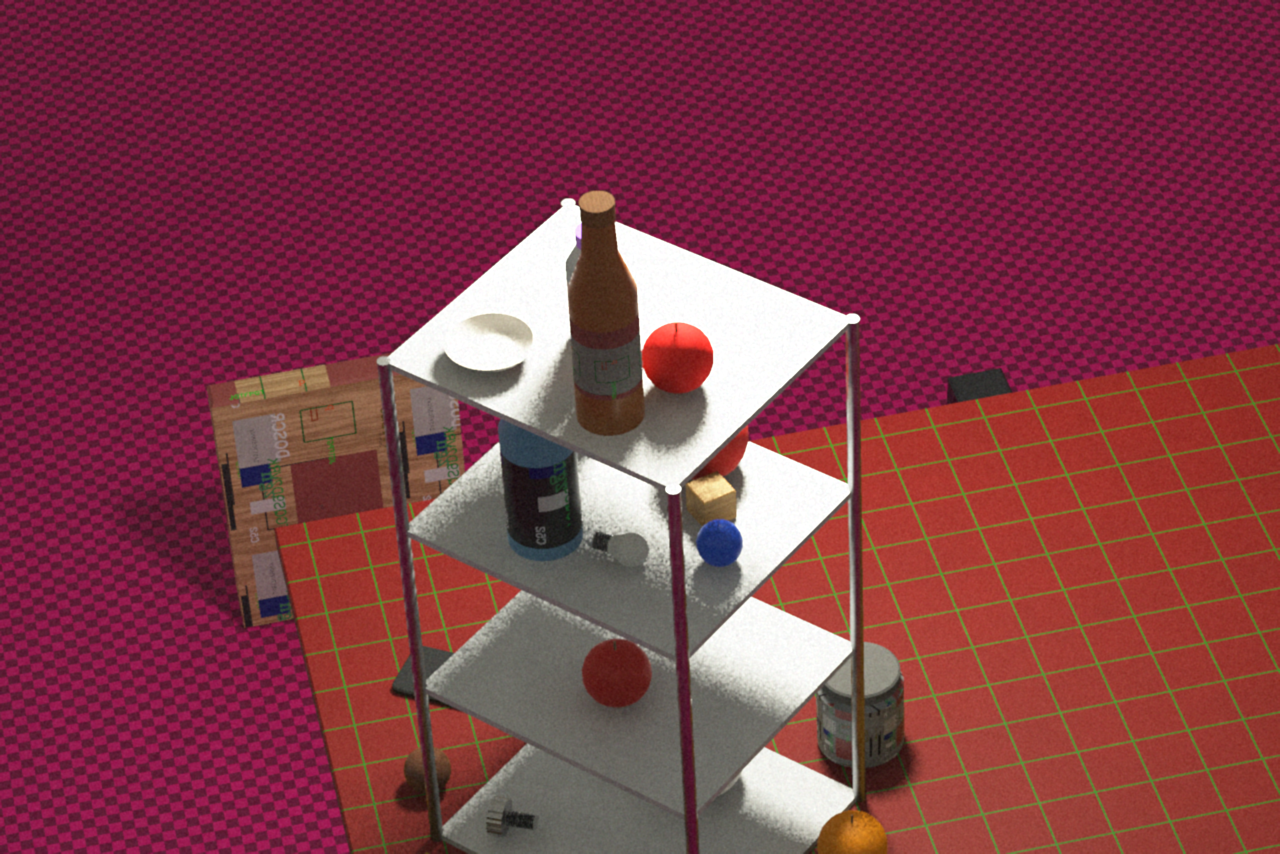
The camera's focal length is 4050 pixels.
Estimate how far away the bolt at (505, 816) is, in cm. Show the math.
True size ≈ 5.0 cm
Edge pixels: (487, 814), (537, 822)
Size in the image = √((537 - 487)² + (822 - 814)²) = 51 px
Distance = focal length × true size / size in the image = 4050 × 5.0 / 51 = 397.1 cm
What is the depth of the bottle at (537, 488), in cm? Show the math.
True size ≈ 6.9 cm
Edge pixels: (503, 491), (579, 485)
Size in the image = √((579 - 503)² + (491 - 485)²) = 76 px
Distance = focal length × true size / size in the image = 4050 × 6.9 / 76 = 367.7 cm
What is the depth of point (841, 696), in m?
3.969
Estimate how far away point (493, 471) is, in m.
3.775
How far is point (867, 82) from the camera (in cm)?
640.3
